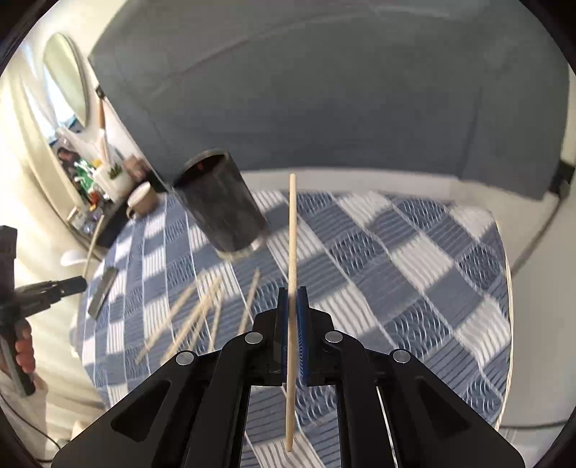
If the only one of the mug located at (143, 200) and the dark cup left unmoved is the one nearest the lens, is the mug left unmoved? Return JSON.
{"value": "no"}

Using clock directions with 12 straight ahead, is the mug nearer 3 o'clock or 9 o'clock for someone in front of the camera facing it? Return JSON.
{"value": "3 o'clock"}

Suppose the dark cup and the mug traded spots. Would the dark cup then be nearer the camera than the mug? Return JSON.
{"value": "no"}

